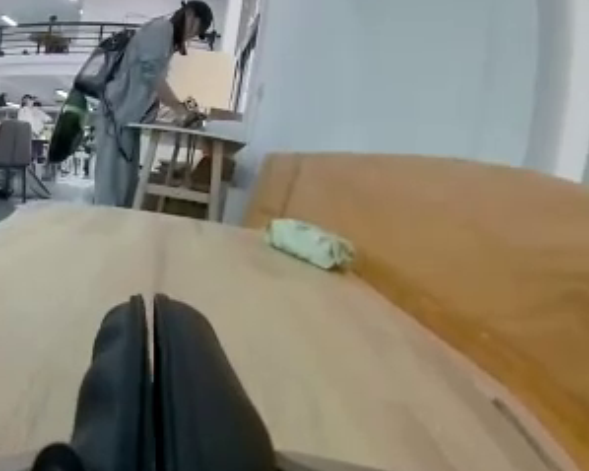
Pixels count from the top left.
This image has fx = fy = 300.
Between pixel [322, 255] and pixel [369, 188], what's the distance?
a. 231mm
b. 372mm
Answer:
a
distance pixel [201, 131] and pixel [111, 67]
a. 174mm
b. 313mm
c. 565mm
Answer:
c
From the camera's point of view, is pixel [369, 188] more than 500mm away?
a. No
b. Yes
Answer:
b
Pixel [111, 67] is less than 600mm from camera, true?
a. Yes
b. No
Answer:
b
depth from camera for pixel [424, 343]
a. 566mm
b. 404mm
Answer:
b
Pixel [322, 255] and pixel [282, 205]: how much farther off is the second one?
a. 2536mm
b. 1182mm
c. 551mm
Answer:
c
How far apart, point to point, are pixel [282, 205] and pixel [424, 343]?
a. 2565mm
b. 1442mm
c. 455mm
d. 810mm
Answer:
d
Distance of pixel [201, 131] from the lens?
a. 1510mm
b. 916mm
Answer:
a
